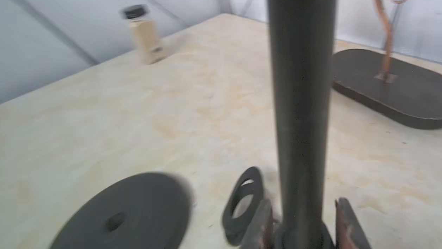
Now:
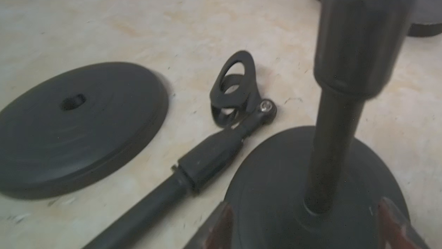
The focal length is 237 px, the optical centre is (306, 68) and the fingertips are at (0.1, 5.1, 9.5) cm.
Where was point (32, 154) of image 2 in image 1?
out of view
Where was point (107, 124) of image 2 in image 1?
[138, 244]
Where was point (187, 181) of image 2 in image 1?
out of view
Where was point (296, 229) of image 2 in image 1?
out of view
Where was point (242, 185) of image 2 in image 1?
out of view
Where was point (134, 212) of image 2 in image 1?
out of view
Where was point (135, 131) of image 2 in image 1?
out of view
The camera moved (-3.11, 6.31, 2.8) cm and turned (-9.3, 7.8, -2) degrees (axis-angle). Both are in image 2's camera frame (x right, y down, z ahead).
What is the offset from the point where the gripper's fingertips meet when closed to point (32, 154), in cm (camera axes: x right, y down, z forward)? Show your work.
In image 1: out of view, so can't triangulate
Depth ≈ 15.0 cm
Right of the camera ≈ -17.4 cm
Down from the camera ≈ 5.0 cm
From the fingertips = (right, down, depth) − fingertips = (-17.4, 5.0, 15.0) − (0.1, 5.1, 9.5) = (-17.5, -0.1, 5.5) cm
If I closed now, would that point be between the fingertips? no
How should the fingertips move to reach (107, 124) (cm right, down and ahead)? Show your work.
In image 1: (138, 244)
Lens distortion: small, but non-square pixels can throw off triangulation
Depth ≈ 16.8 cm
Right of the camera ≈ -14.1 cm
Down from the camera ≈ 3.7 cm
From the fingertips = (right, down, depth) − fingertips = (-14.1, 3.7, 16.8) − (0.1, 5.1, 9.5) = (-14.2, -1.4, 7.3) cm
If I closed now, would that point be between the fingertips? no
